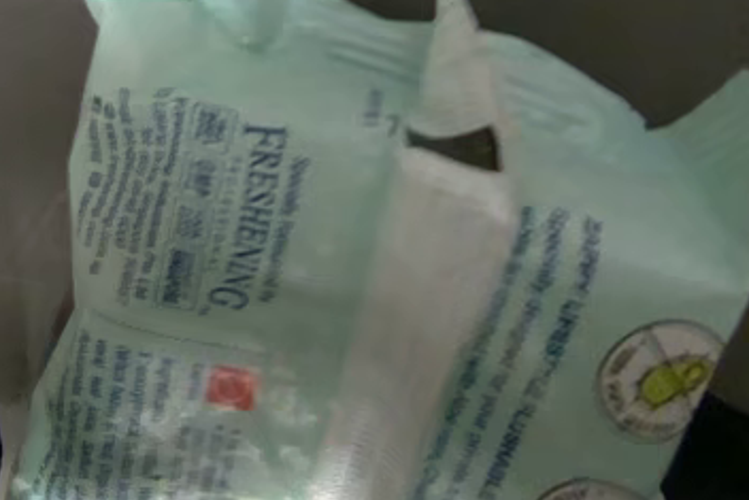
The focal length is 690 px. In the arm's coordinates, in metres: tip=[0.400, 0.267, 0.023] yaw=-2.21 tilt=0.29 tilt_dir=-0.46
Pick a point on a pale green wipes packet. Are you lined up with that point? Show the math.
Pale green wipes packet: at (381, 364)
Spot straight below the gripper: (316, 426)
Error right in the image ≈ 0.008 m
Error up in the image ≈ 0.017 m
Image right, in the arm's axes = (cos(yaw), sin(yaw)) = (cos(-2.21), sin(-2.21)) = (-0.597, -0.803)
Image up, in the arm's axes = (-sin(yaw), cos(yaw)) = (0.803, -0.597)
Move = error right * image right + error up * image up = 0.008 * (-0.597, -0.803) + 0.017 * (0.803, -0.597) = (0.009, -0.017) m
Goal = tip + move = (0.400, 0.267) + (0.009, -0.017) = (0.409, 0.250) m
Length of the move = sqrt(0.009^2 + (-0.017)^2) = 0.019 m
Lined up (within 0.02 m)? 0.019 < 0.02, so yes
